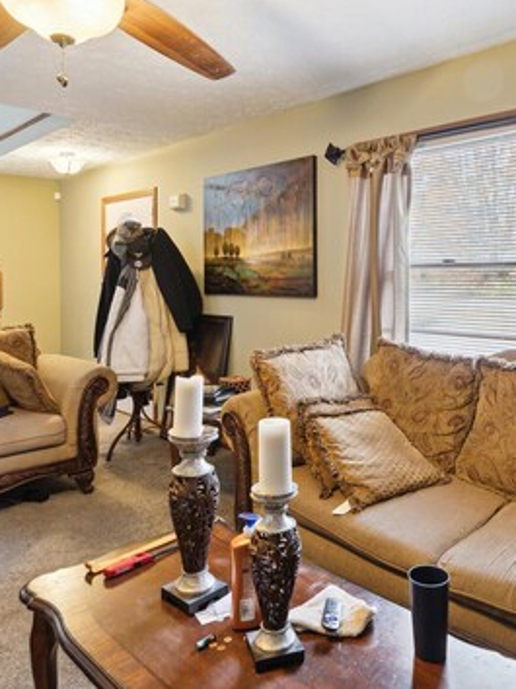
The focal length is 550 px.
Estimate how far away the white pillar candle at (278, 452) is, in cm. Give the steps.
Opposite edges: (276, 416), (275, 497)
Actual span ≈ 16.9 cm
Span in the image = sqrt((276 - 275)^2 + (497 - 416)^2) = 81 px
Depth = focal length * actual span / span in the image = 550 * 16.9 / 81 = 114.8 cm
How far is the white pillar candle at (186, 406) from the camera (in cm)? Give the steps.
Opposite edges: (187, 376), (185, 439)
Actual span ≈ 16.1 cm
Span in the image = sqrt((187 - 185)^2 + (439 - 376)^2) = 63 px
Depth = focal length * actual span / span in the image = 550 * 16.1 / 63 = 140.6 cm
